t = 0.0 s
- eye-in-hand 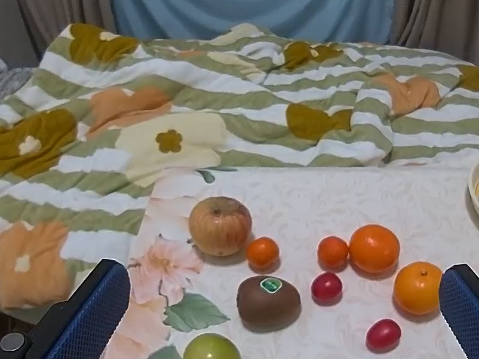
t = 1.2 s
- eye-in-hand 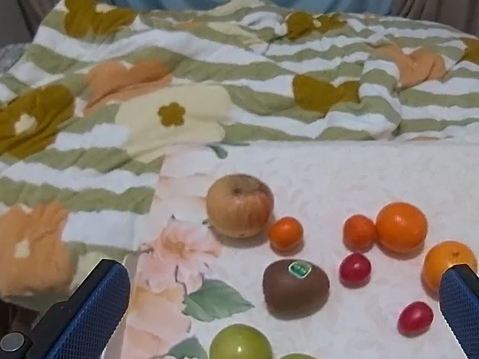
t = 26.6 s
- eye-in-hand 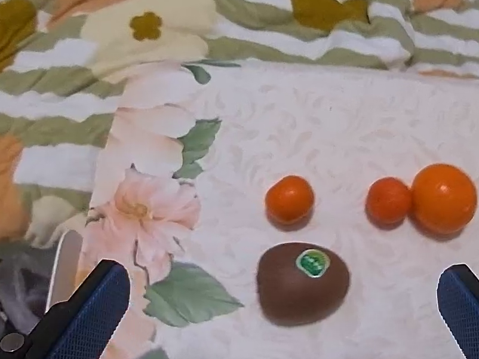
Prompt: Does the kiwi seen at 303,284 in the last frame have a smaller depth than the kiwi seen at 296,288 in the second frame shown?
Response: Yes.

